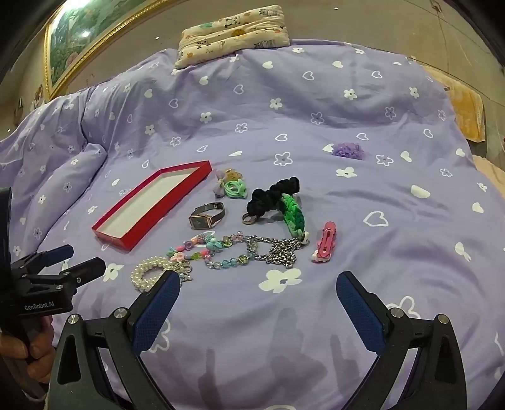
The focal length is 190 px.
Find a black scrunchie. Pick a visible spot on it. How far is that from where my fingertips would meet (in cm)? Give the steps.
Where the fingertips would meet: at (258, 270), depth ≈ 12.9 cm
Black scrunchie: at (264, 201), depth ≈ 27.5 cm
Forward = object depth - fingertip depth = 27.5 - 12.9 = 14.6 cm
Right of the fingertips ≈ 0.9 cm
Down from the fingertips ≈ -5.8 cm
Total distance = √(forward² + right² + down²) = √(14.6² + 0.9² + (-5.8)²) = 15.7 cm
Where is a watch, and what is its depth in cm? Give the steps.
Position in the image: (199, 221)
Edge pixels: (189, 220), (225, 211)
Apparent size = √((225 - 189)² + (220 - 211)²) = 37 px
Real size ≈ 5.9 cm
Distance from the camera = focal length × real size / apparent size = 190 × 5.9 / 37 = 30.3 cm
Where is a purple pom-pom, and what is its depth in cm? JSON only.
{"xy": [347, 150], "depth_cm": 37.1}
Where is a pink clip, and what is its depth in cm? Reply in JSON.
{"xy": [327, 244], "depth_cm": 21.0}
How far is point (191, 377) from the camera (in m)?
0.117
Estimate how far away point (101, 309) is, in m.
0.172
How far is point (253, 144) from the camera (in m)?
0.523
